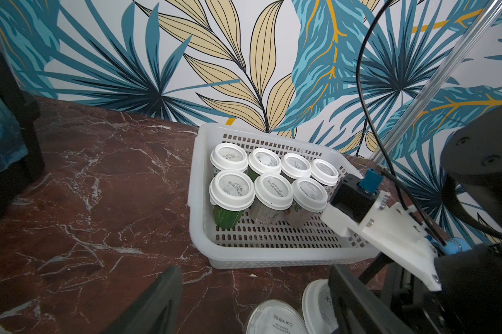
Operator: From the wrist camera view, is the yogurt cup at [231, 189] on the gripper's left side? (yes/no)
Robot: yes
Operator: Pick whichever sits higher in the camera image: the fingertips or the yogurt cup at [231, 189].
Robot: the yogurt cup at [231, 189]
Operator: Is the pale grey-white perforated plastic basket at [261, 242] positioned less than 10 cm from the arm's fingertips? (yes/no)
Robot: no
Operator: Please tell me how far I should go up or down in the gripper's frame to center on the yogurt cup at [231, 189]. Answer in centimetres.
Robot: 7.7 cm down
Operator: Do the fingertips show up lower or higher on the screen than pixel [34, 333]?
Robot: higher
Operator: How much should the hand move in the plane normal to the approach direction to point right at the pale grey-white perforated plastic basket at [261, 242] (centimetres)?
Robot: 1.2 cm to the right, 17.2 cm down
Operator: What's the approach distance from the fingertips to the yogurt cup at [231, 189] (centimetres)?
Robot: 18.7 cm
